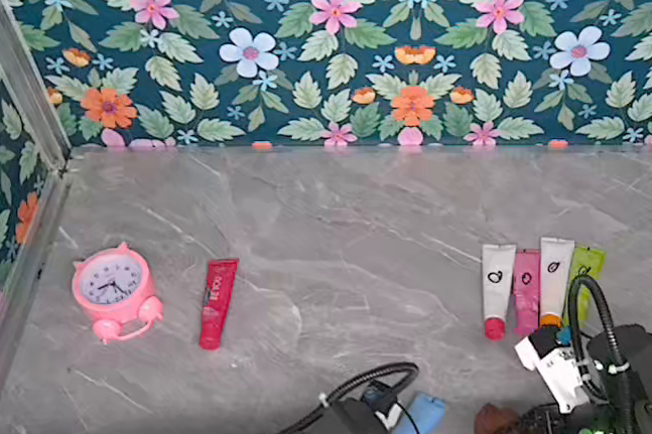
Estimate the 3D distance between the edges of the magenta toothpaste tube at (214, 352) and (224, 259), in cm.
13.9
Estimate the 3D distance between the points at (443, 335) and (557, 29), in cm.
47.9
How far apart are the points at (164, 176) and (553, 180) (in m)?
0.629
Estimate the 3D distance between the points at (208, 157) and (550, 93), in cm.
56.8
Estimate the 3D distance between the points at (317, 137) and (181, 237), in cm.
28.4
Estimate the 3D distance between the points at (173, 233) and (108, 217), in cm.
11.9
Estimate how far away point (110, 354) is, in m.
0.992
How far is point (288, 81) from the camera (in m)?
1.153
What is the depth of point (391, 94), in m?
1.172
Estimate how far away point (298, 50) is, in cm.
111.1
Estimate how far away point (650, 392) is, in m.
0.649
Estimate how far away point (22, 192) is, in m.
1.170
